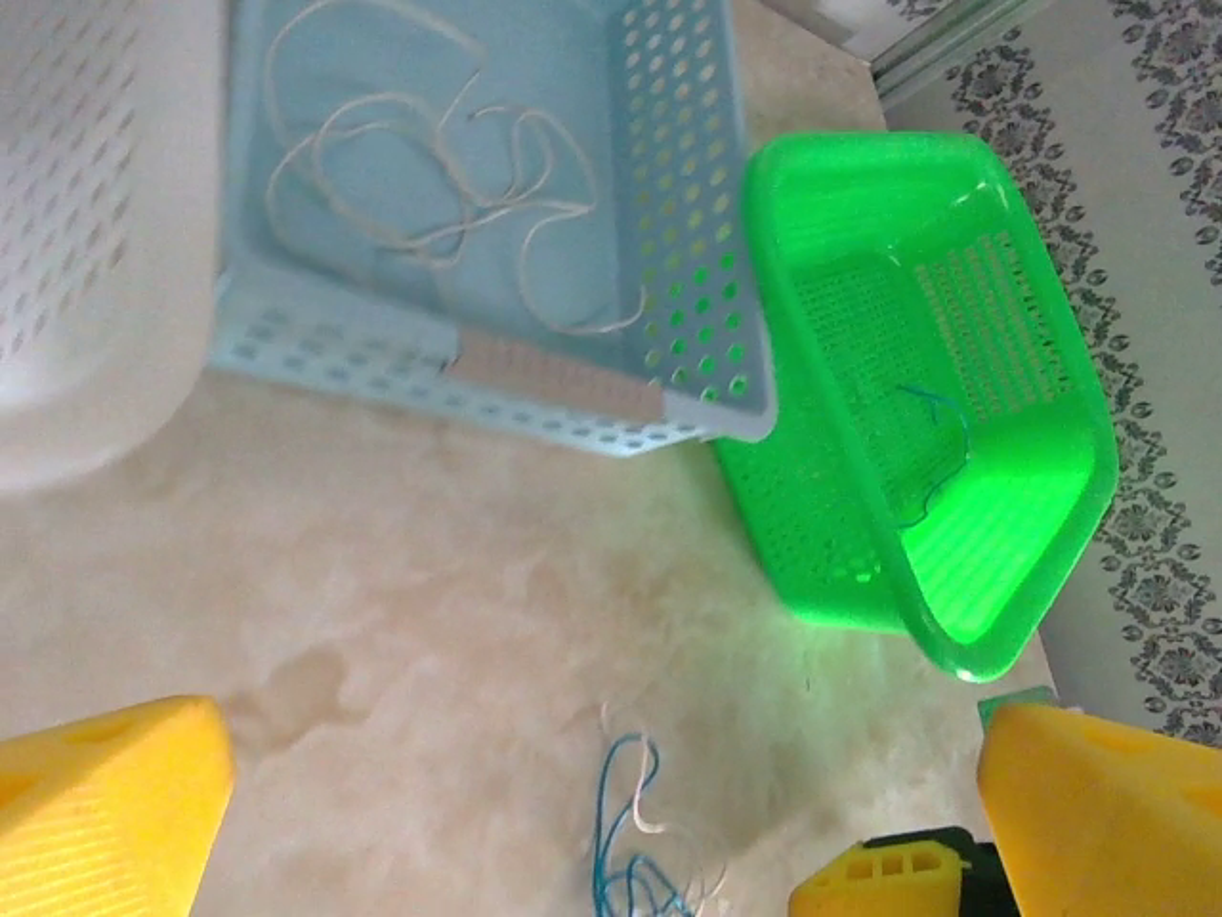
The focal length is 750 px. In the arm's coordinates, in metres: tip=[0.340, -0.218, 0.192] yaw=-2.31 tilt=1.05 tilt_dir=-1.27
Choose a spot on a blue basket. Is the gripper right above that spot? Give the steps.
Blue basket: pixel (573, 392)
Spot straight below the gripper: (204, 755)
Gap right in the image ≈ 0.064 m
Gap up in the image ≈ 0.107 m
Image right, in the arm's axes = (cos(yaw), sin(yaw)) = (cos(-2.31), sin(-2.31)) = (-0.674, -0.739)
Image up, in the arm's axes = (-sin(yaw), cos(yaw)) = (0.739, -0.674)
Move = gap right · image right + gap up · image up = 0.064 · (-0.674, -0.739) + 0.107 · (0.739, -0.674) = (0.036, -0.119) m
Target = tip + move = (0.340, -0.218) + (0.036, -0.119) = (0.376, -0.337) m
Length of the move = √(0.036² + (-0.119)²) = 0.124 m
Lined up (within 0.02 m)? 0.124 ≥ 0.02, so no
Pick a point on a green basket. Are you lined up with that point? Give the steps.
Green basket: pixel (841, 554)
Spot straight below the gripper: (204, 755)
Gap right in the image ≈ 0.235 m
Gap up in the image ≈ 0.090 m
Image right, in the arm's axes = (cos(yaw), sin(yaw)) = (cos(-2.31), sin(-2.31)) = (-0.674, -0.739)
Image up, in the arm's axes = (-sin(yaw), cos(yaw)) = (0.739, -0.674)
Move = gap right · image right + gap up · image up = 0.235 · (-0.674, -0.739) + 0.090 · (0.739, -0.674) = (-0.092, -0.234) m
Target = tip + move = (0.340, -0.218) + (-0.092, -0.234) = (0.248, -0.452) m
Length of the move = √((-0.092)² + (-0.234)²) = 0.251 m
Lined up (within 0.02 m)? 0.251 ≥ 0.02, so no
